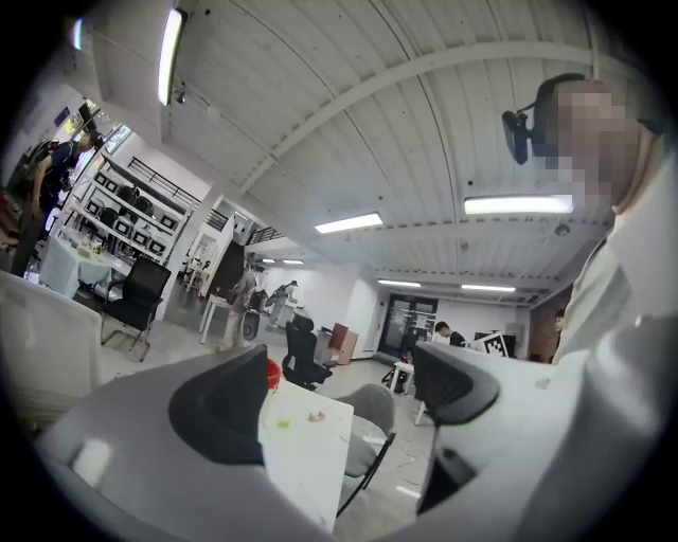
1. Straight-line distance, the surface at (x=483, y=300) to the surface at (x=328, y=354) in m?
roughly 4.79 m
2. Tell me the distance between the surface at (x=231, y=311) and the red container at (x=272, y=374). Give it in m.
Approximately 2.20 m.
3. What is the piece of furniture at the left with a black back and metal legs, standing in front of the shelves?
A black chair
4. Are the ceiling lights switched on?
Yes, the ceiling lights are on.
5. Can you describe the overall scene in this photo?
A wide fisheye view shows a large, bright indoor workspace with a white corrugated ceiling and long strip lights. Several people are standing or working around the room among tables, chairs and shelving. Dark gripper jaws reach in at the bottom, and a person wearing a cap stands close by on the right.
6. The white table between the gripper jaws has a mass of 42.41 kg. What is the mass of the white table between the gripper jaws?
The white table has a mass of 42.41 kg.
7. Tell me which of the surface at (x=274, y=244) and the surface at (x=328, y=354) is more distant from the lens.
Farther: the surface at (x=274, y=244)
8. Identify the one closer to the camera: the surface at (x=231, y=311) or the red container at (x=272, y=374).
Looks like the red container at (x=272, y=374).
